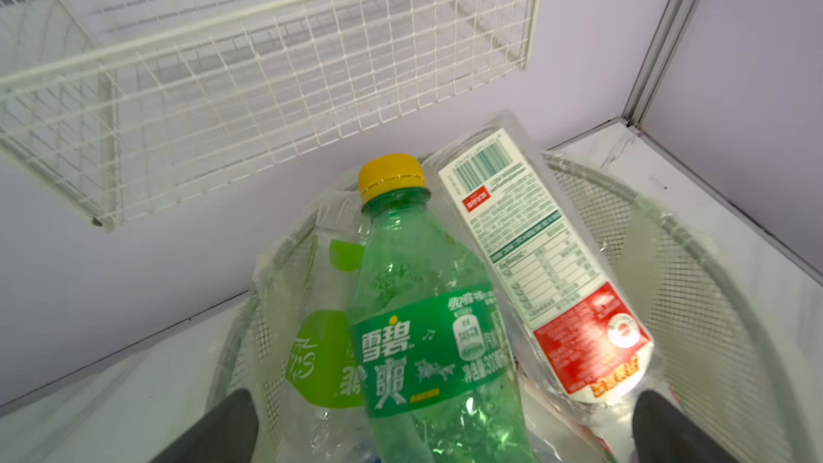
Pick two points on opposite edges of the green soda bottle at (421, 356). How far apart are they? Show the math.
True size: about 5.4 cm
Edge pixels: (362, 368), (506, 340)
Size in the image = sqrt((506 - 362)^2 + (368 - 340)^2) = 147 px
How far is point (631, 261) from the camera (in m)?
0.237
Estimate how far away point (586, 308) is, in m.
0.160
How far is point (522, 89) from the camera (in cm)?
54.3
